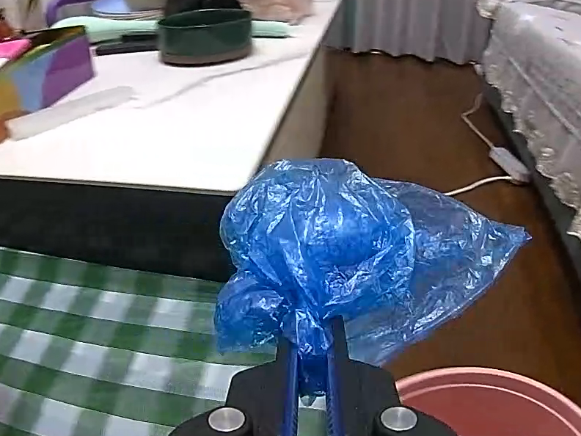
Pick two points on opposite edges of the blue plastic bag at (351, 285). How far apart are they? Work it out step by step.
True span ≈ 6.9 cm
Edge pixels: (221, 228), (440, 324)
Span in the image = √((440 - 221)² + (324 - 228)²) = 239 px
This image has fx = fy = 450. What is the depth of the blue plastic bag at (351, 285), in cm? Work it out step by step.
Depth = focal length × true span / span in the image = 450 × 6.9 / 239 = 13.0 cm
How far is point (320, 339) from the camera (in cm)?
10.9
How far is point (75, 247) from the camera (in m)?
0.386
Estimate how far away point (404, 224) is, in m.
0.127
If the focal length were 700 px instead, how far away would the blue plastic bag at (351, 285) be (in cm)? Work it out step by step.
Depth = focal length × true span / span in the image = 700 × 6.9 / 239 = 20.2 cm
